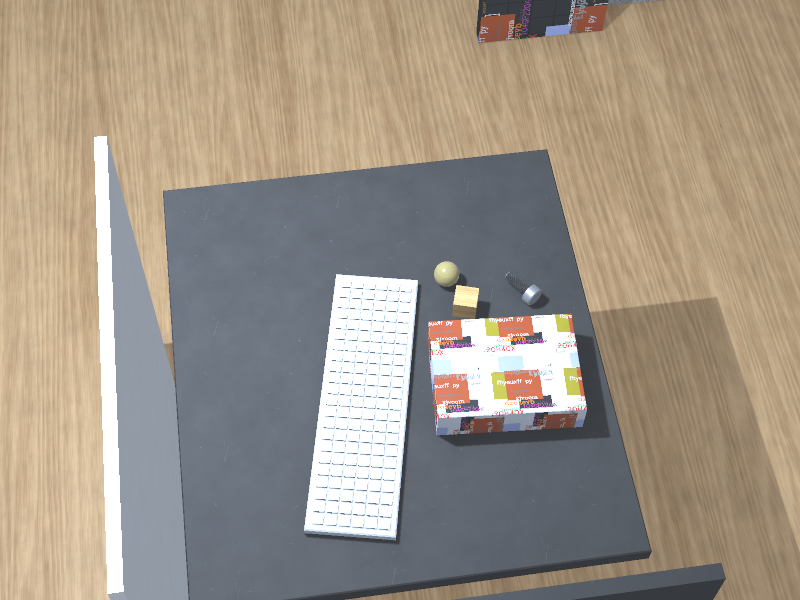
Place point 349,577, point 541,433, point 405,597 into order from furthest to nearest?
point 405,597
point 541,433
point 349,577

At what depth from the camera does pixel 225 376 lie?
202.5cm

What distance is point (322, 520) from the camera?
1.884 m

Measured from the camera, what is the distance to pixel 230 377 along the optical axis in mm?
2024

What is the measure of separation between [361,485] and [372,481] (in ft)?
0.056

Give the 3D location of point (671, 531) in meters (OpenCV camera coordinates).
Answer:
(0.535, 0.456, 2.629)

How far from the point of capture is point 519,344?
1.995m

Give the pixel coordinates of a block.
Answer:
(465, 302)

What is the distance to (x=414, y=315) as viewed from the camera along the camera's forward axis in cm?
207.2

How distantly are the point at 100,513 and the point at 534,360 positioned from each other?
3.544 ft

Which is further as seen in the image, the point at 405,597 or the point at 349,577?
the point at 405,597

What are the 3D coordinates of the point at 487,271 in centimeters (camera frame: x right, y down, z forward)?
(14.0, -4.6, 213.3)

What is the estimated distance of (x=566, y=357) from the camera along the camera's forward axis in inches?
78.12

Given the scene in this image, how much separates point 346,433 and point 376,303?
0.228m

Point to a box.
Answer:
(505, 374)

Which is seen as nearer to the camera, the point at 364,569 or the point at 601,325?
the point at 364,569

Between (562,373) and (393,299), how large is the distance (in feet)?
0.969

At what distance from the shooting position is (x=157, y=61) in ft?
10.740

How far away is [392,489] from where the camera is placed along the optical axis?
1.910 metres
